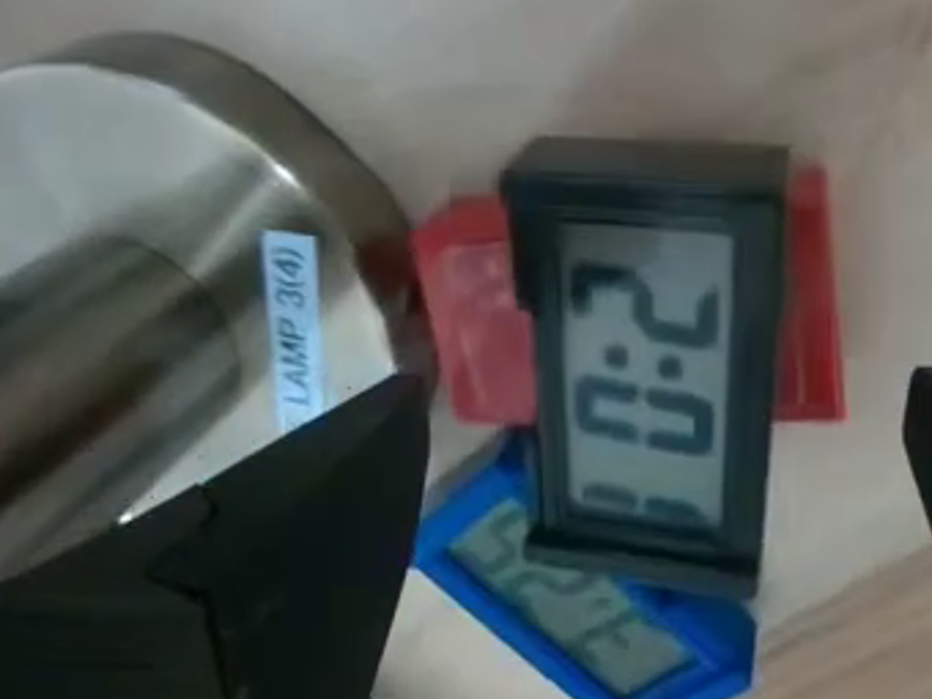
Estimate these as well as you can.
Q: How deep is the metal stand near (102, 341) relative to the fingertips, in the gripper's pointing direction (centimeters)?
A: 2.3 centimeters
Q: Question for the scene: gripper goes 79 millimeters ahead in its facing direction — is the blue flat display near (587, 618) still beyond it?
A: no
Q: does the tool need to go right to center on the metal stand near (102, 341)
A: no
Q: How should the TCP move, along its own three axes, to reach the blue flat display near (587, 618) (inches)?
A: left 0.5 inches; down 2.5 inches; forward 1.4 inches
